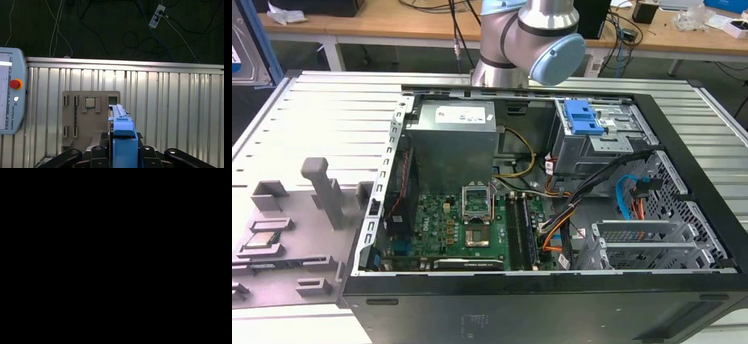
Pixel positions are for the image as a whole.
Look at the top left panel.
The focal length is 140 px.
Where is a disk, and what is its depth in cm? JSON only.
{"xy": [120, 122], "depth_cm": 12.8}
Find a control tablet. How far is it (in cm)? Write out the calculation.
Position in the image: (8, 94)
Opposite edges: (13, 48), (13, 134)
Apparent size = 134 − 48 = 86 px
Physical size ≈ 29.4 cm
Distance = focal length × physical size ÷ apparent size = 140 × 29.4 ÷ 86 = 47.9 cm
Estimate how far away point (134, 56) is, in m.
1.350
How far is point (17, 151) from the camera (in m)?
0.500
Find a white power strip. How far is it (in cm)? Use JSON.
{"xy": [156, 15], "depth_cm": 134.9}
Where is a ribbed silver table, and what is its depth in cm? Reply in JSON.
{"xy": [175, 105], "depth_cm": 51.5}
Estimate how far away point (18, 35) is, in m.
1.349
